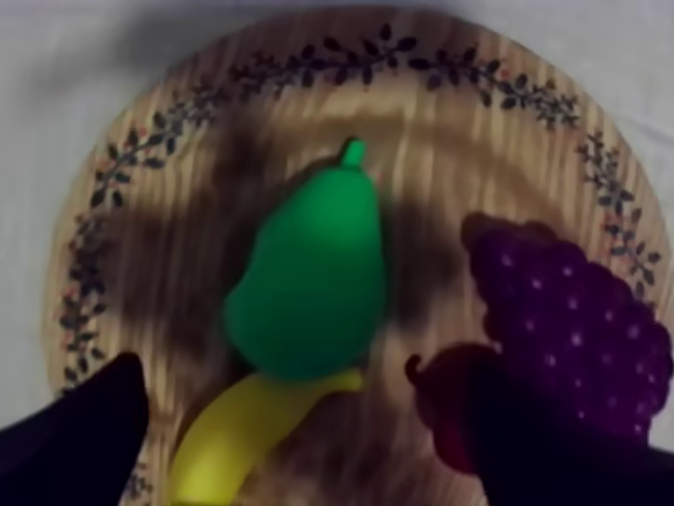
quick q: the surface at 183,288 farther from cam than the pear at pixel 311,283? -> yes
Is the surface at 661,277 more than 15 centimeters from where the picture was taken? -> yes
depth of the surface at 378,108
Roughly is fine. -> about 21 centimeters
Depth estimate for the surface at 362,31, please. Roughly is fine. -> about 20 centimeters
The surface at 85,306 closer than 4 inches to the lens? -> no
